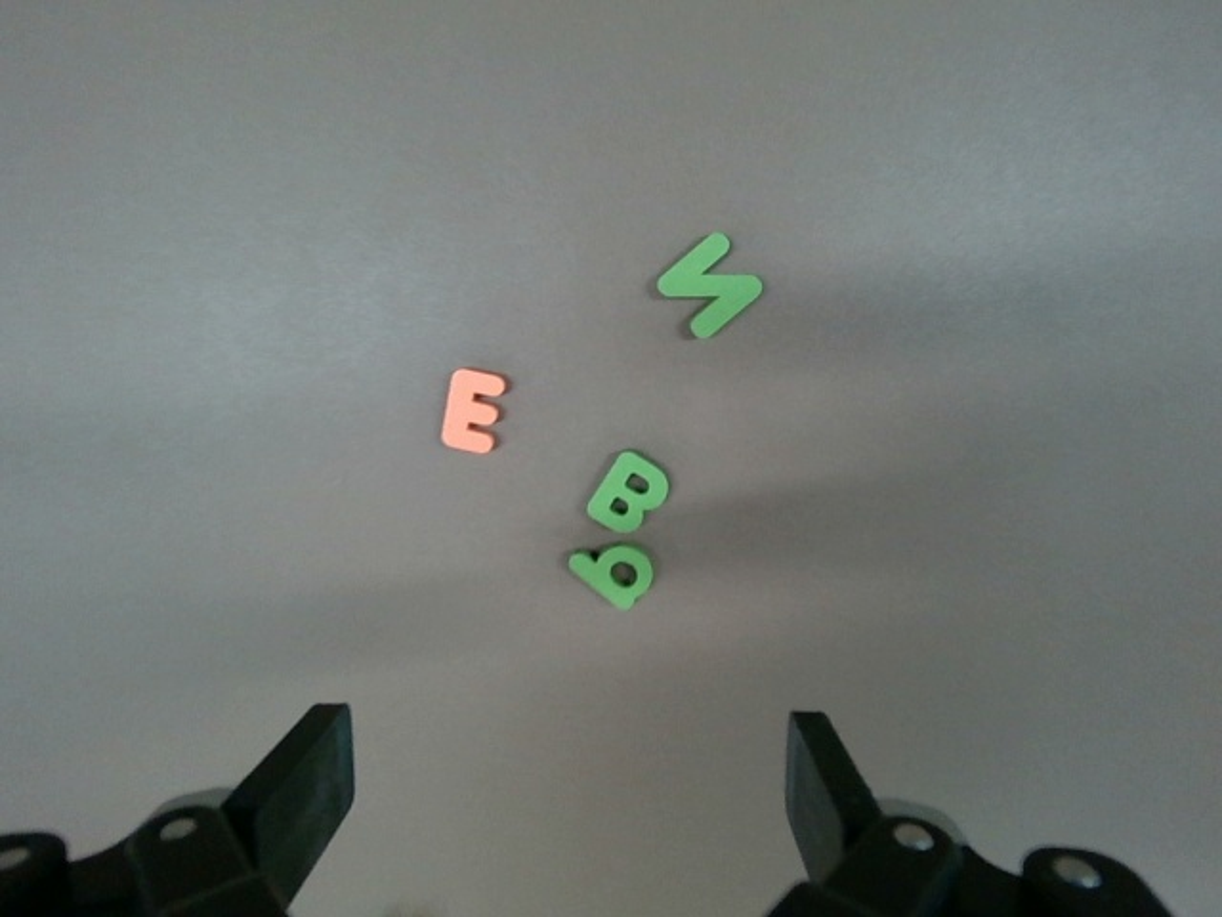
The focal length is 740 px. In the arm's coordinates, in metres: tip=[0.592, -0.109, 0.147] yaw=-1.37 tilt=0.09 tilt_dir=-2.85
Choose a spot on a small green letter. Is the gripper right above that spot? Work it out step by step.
Small green letter: at (617, 572)
Going straight down, the gripper lands at: (589, 557)
Gap right in the picture ≈ 0.012 m
Gap up in the picture ≈ -0.008 m
Picture right, in the arm's axes = (cos(yaw), sin(yaw)) = (cos(-1.37), sin(-1.37)) = (0.199, -0.980)
Picture up, in the arm's axes = (-sin(yaw), cos(yaw)) = (0.980, 0.199)
Move = gap right × picture right + gap up × picture up = 0.012 × (0.199, -0.980) + (-0.008) × (0.980, 0.199) = (-0.005, -0.013) m
New position = tip + move = (0.592, -0.109) + (-0.005, -0.013) = (0.587, -0.122) m
Length of the move = √((-0.005)² + (-0.013)²) = 0.014 m
Lined up (within 0.02 m)? 0.014 < 0.02, so yes
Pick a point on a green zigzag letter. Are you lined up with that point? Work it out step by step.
Green zigzag letter: at (690, 281)
Going straight down, the gripper lands at: (589, 557)
Gap right in the picture ≈ 0.042 m
Gap up in the picture ≈ 0.109 m
Picture right, in the arm's axes = (cos(yaw), sin(yaw)) = (cos(-1.37), sin(-1.37)) = (0.199, -0.980)
Picture up, in the arm's axes = (-sin(yaw), cos(yaw)) = (0.980, 0.199)
Move = gap right × picture right + gap up × picture up = 0.042 × (0.199, -0.980) + 0.109 × (0.980, 0.199) = (0.115, -0.019) m
New position = tip + move = (0.592, -0.109) + (0.115, -0.019) = (0.707, -0.128) m
Length of the move = √(0.115² + (-0.019)²) = 0.117 m
Lined up (within 0.02 m)? 0.117 ≥ 0.02, so no
